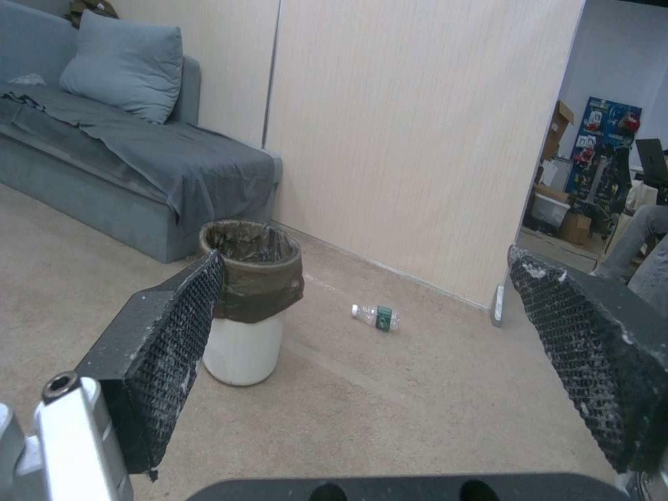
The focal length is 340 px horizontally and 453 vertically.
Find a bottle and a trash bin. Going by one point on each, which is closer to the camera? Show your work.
Bottle: at (381, 317), depth ≈ 123.0 cm
Trash bin: at (263, 282), depth ≈ 78.6 cm
Comparison: 78.6 < 123.0
Answer: trash bin
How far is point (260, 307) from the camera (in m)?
0.807
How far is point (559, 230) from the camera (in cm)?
398.2
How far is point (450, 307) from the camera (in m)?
1.572
